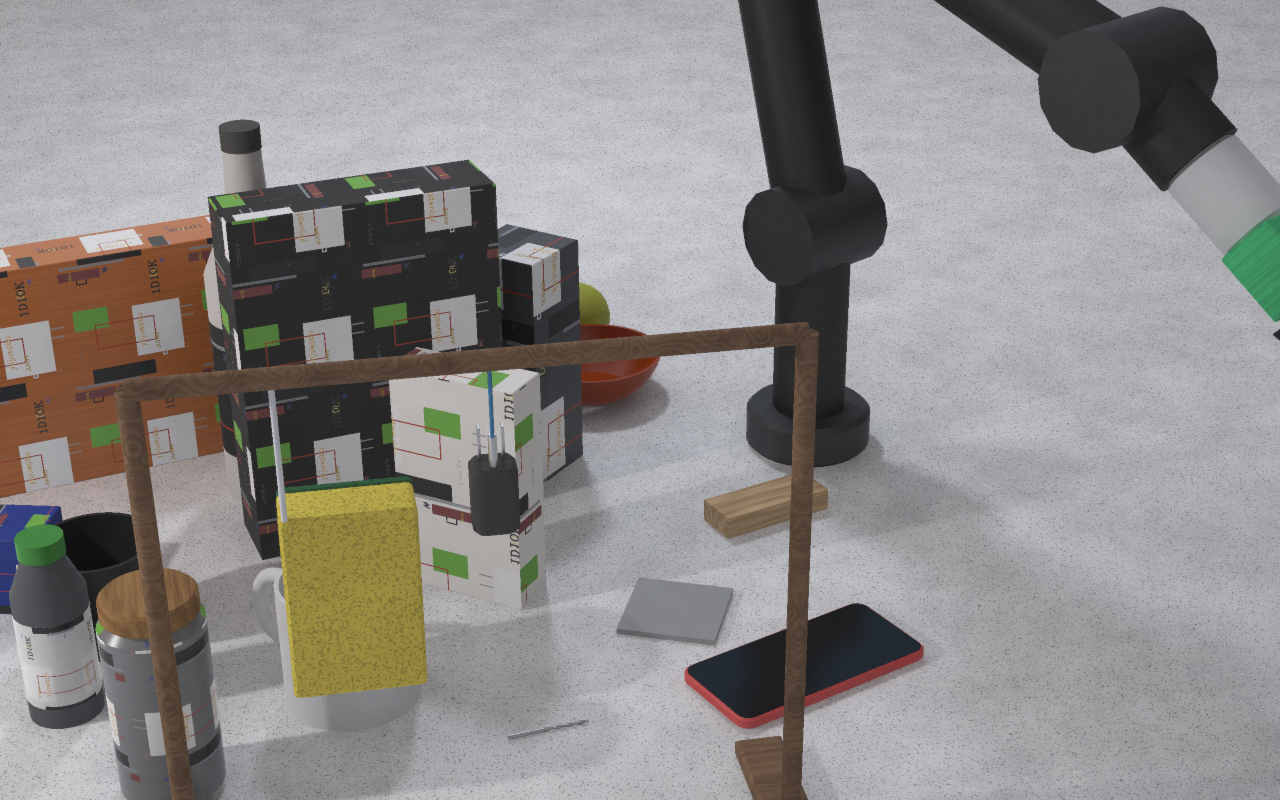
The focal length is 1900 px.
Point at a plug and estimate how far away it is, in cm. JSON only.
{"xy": [494, 489], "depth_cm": 99.2}
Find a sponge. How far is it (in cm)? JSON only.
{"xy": [353, 586], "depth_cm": 100.7}
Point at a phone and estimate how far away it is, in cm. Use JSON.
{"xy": [832, 664], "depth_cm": 128.2}
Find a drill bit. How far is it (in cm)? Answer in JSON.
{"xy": [545, 729], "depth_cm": 122.8}
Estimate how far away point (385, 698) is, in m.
1.230
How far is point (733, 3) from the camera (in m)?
2.909
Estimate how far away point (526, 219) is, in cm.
207.4
